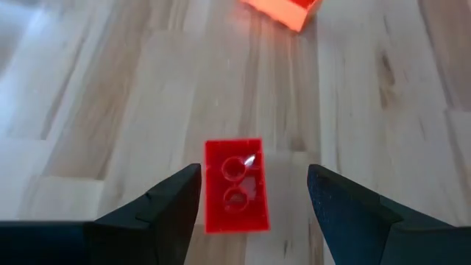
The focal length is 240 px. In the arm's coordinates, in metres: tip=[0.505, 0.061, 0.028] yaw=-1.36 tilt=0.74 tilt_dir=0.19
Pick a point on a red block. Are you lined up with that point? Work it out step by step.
Red block: pixel (236, 213)
Where the gripper would land if lowered straight down: (256, 183)
Error right in the image ≈ -0.010 m
Error up in the image ≈ -0.015 m
Image right, in the arm's axes = (cos(yaw), sin(yaw)) = (cos(-1.36), sin(-1.36)) = (0.209, -0.978)
Image up, in the arm's axes = (-sin(yaw), cos(yaw)) = (0.978, 0.209)
Move = error right * image right + error up * image up = -0.010 * (0.209, -0.978) + (-0.015) * (0.978, 0.209) = (-0.017, 0.007) m
Target = tip + move = (0.505, 0.061) + (-0.017, 0.007) = (0.488, 0.068) m
Distance to move = sqrt((-0.017)^2 + 0.007^2) = 0.018 m
Lined up (within 0.02 m)? 0.018 < 0.02, so yes
